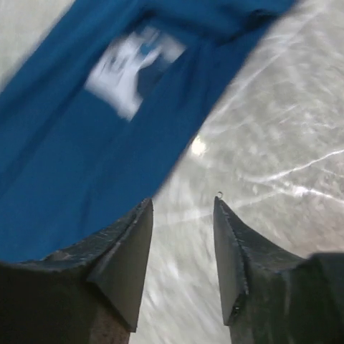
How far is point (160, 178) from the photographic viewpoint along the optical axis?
362 millimetres

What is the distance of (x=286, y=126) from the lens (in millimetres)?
350

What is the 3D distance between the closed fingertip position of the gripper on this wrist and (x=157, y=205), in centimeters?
21.5

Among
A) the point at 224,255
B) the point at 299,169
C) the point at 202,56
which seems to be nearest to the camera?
the point at 224,255

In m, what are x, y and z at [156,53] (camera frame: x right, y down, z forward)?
(-0.021, -0.159, 0.378)

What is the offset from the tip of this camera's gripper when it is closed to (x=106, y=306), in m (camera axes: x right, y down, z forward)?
(-0.022, 0.017, -0.076)

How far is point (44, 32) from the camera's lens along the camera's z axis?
0.407 m

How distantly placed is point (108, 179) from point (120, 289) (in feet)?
0.965

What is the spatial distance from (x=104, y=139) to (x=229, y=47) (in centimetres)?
20.4

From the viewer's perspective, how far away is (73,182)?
0.377m

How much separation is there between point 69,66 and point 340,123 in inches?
14.39

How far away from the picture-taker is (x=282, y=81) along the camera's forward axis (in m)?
0.356

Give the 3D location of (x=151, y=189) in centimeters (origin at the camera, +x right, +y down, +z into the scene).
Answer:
(-2.5, 2.2, 36.2)

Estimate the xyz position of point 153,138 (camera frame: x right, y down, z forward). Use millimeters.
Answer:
(-24, -44, 367)

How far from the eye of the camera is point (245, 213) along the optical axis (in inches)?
13.62

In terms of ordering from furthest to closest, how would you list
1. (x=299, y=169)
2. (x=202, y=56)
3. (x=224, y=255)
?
1. (x=202, y=56)
2. (x=299, y=169)
3. (x=224, y=255)

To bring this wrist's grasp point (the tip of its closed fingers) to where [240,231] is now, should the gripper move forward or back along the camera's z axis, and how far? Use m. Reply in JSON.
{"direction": "back", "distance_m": 0.053}

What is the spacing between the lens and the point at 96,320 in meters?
0.068

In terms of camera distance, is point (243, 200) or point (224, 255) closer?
point (224, 255)

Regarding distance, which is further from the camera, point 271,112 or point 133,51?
point 133,51

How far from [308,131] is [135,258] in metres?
0.316

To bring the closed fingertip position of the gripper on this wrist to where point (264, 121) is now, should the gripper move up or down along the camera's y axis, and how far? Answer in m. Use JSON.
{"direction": "up", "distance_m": 0.083}

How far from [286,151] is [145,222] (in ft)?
0.902

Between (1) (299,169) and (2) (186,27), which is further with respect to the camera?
(2) (186,27)

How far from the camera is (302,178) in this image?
341 mm

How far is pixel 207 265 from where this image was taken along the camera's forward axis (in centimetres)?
34.6

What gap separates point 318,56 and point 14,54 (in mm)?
419
